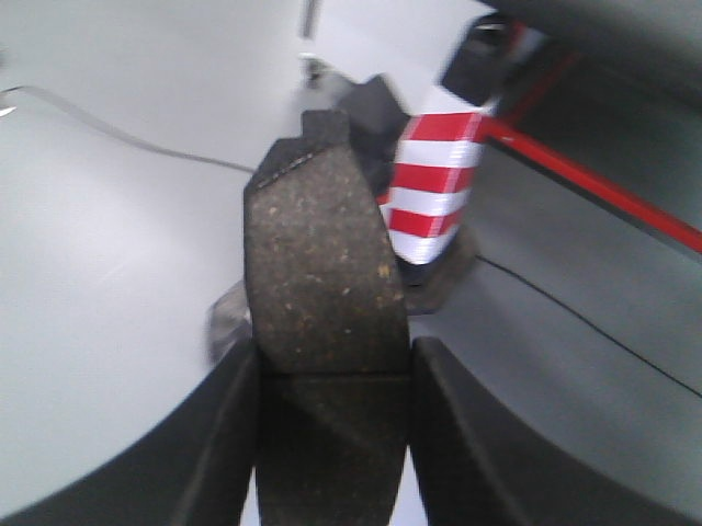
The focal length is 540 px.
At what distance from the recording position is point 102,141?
5.015 feet

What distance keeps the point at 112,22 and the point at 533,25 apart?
1616 mm

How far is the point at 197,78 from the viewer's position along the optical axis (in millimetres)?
1820

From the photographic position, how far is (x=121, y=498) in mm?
70

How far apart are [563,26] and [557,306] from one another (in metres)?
0.827

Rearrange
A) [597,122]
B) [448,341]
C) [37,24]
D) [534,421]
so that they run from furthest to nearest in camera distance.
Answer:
[597,122]
[37,24]
[448,341]
[534,421]

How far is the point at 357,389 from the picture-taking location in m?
0.128

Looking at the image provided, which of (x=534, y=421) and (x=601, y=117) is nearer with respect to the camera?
(x=534, y=421)

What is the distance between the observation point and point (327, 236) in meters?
0.132

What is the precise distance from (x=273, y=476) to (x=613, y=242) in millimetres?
1772

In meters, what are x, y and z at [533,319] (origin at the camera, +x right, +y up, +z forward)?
(0.511, -0.209, 1.410)

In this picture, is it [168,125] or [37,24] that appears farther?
[37,24]

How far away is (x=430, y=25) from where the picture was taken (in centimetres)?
153.8

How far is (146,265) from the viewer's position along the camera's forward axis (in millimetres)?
1281

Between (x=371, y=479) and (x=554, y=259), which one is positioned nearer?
(x=371, y=479)

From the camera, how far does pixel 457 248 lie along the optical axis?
1477 mm

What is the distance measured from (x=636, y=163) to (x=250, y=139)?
4.558 feet

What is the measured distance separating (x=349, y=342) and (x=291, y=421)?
0.024 m

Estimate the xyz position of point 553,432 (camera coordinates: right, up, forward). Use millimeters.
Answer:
(479, -428, 1204)

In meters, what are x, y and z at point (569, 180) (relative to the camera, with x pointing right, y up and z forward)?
(0.786, 0.200, 1.834)

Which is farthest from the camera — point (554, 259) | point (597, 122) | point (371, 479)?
point (597, 122)

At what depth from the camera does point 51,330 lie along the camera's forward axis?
3.703ft

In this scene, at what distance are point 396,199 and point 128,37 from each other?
1242 millimetres
